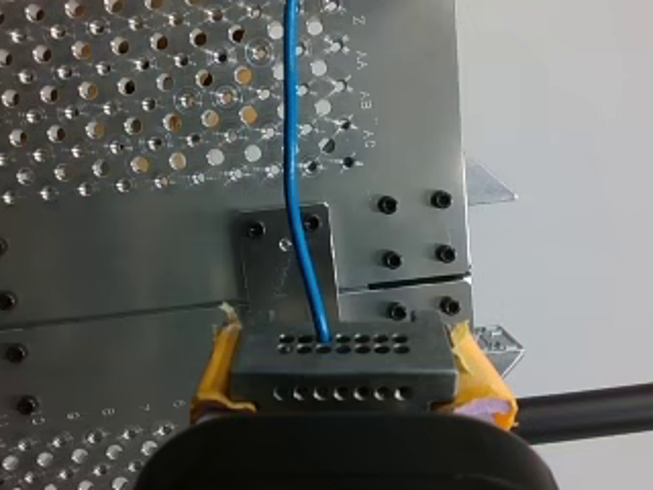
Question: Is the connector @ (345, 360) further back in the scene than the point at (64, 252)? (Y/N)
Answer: N

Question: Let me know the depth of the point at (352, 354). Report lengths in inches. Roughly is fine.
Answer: It's about 4 inches away.

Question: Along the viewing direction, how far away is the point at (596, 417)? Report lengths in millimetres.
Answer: Maybe 388 millimetres.

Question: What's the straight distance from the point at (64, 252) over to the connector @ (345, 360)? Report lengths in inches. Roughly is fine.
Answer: About 10 inches apart.

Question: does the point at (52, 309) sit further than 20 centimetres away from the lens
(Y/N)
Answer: Y

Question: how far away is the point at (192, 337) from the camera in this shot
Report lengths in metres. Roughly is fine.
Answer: It's 0.34 metres away.

